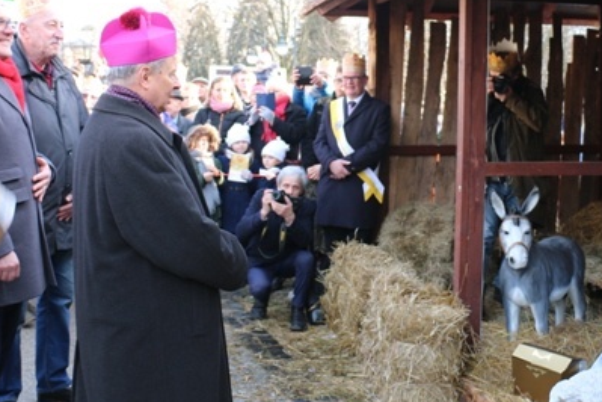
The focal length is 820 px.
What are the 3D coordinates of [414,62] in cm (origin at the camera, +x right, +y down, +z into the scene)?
(104, -127, 740)

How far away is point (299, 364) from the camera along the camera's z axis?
231 inches

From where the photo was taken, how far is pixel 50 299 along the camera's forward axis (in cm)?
481

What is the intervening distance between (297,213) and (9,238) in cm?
336

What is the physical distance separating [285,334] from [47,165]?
2946 mm

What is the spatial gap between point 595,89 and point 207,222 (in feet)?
20.9

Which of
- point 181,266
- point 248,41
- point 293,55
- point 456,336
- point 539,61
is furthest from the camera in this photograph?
point 248,41

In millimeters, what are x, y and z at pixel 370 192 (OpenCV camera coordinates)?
(604, -73, 7073)

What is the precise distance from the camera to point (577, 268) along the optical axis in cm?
550

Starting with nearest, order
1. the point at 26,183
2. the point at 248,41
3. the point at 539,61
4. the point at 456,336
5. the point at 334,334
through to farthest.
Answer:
1. the point at 26,183
2. the point at 456,336
3. the point at 334,334
4. the point at 539,61
5. the point at 248,41

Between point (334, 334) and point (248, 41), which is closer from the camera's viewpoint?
point (334, 334)

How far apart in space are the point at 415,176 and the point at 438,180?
0.22 metres

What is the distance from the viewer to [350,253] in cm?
654

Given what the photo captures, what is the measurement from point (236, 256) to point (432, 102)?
5.00 meters

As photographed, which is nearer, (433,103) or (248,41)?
(433,103)

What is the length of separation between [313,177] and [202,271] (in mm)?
4732

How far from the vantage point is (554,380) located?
168 inches

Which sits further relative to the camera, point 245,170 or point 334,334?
point 245,170

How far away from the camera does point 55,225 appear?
15.6ft

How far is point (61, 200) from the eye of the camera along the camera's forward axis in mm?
4750

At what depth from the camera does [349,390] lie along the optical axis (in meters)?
5.30

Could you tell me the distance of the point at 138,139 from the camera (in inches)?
106

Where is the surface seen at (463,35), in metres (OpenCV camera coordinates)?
(1.08, -1.09, 5.29)
